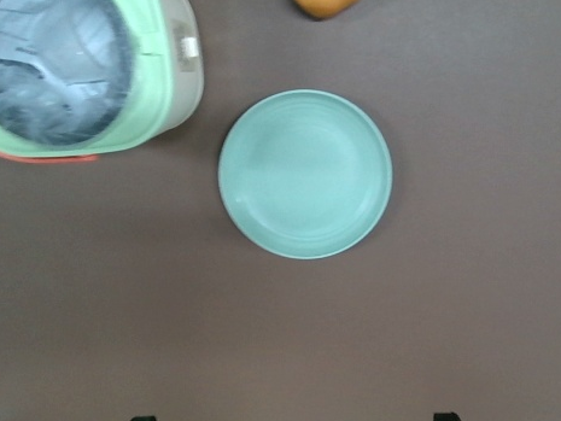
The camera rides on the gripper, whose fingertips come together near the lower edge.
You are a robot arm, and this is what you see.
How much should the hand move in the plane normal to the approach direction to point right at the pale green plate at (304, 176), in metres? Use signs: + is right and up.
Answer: (-0.023, 0.088)
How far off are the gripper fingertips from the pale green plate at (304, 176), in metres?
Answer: 0.425
